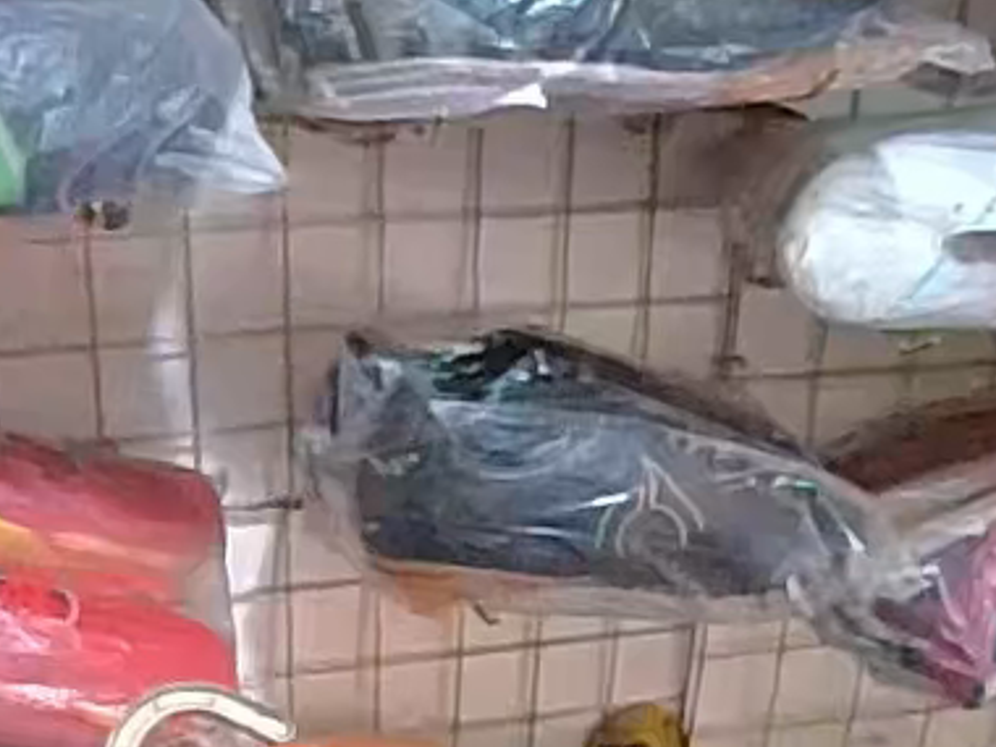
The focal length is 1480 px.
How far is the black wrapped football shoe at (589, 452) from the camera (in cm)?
68.4
